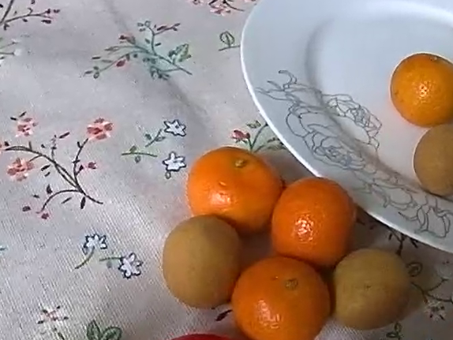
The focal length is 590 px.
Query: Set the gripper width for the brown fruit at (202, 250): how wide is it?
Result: Around 2.5 cm across.
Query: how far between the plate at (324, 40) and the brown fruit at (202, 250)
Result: Roughly 14.8 cm.
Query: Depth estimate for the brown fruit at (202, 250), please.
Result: Roughly 18.1 cm from the viewpoint.
